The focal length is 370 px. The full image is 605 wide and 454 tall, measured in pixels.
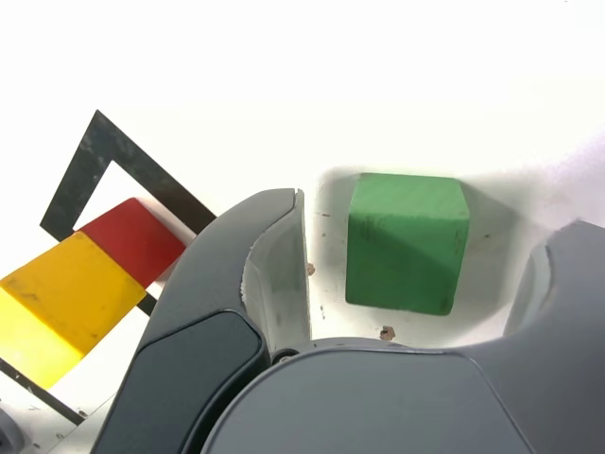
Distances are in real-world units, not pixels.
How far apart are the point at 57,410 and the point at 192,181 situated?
29.2 centimetres

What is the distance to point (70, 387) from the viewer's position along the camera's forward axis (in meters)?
0.31

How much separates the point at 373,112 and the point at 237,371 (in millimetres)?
117

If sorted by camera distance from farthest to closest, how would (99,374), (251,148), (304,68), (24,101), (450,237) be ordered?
(99,374), (24,101), (251,148), (304,68), (450,237)

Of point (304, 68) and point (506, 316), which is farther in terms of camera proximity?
point (506, 316)

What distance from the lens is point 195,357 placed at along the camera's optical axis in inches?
2.62

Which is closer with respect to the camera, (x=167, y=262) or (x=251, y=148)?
(x=251, y=148)

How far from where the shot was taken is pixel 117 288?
0.16 metres

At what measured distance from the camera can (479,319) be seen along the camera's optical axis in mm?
177

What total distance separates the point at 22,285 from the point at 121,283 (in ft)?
0.12

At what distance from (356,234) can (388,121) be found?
2.00 inches

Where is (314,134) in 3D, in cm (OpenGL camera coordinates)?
(0.6, 3.9, -15.7)

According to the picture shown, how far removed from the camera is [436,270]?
12.7 cm

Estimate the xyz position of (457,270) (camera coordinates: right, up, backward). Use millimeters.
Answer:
(53, -14, -125)

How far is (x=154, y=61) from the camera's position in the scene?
161 mm

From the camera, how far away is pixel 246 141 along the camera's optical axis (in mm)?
167

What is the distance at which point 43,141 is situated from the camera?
0.644ft

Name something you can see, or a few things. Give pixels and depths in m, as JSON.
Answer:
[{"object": "green cube", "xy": [406, 250], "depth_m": 0.127}]
